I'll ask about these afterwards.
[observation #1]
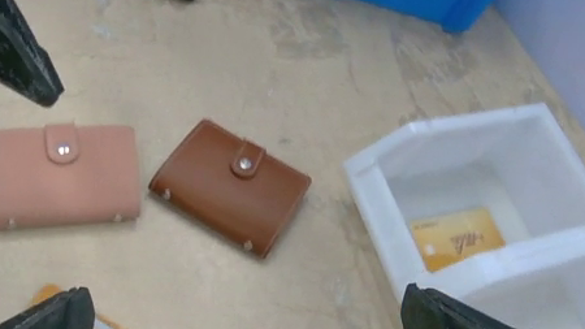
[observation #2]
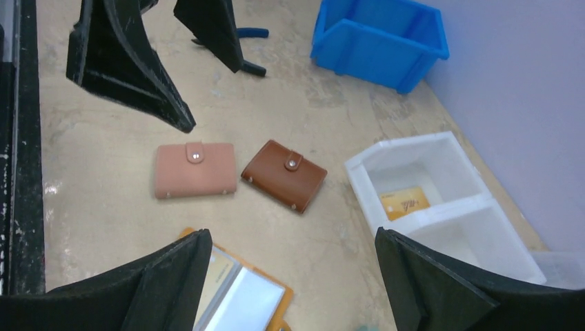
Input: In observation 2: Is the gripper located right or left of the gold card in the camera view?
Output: Left.
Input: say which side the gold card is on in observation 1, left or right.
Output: Right.
